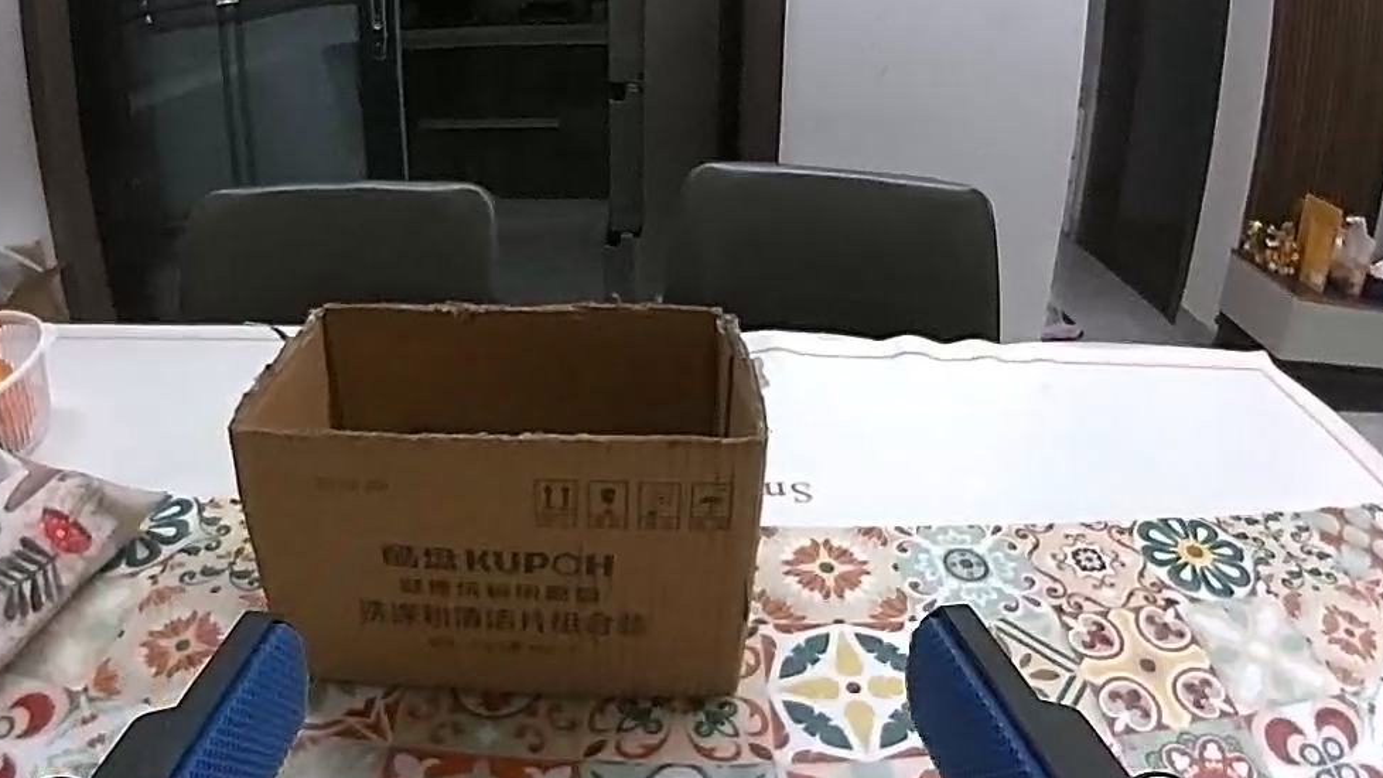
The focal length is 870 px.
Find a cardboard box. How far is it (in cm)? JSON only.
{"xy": [475, 497], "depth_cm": 35.2}
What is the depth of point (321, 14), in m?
1.543
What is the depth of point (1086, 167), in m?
3.295
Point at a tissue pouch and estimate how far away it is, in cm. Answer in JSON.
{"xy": [12, 560], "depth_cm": 41.2}
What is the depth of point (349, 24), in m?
1.554
